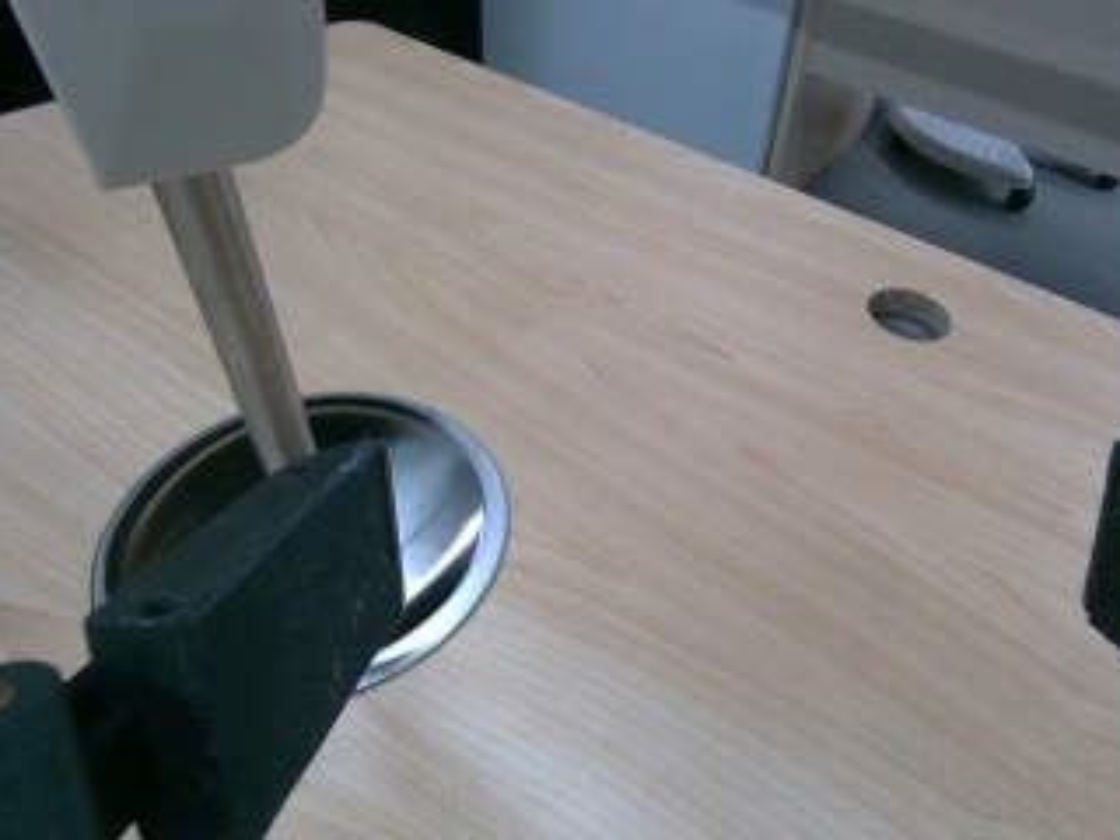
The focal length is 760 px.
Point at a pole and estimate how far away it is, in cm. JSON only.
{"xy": [243, 323], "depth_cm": 21.5}
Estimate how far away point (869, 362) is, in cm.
40.6
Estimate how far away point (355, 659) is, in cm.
8.3
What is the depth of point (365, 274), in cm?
40.9
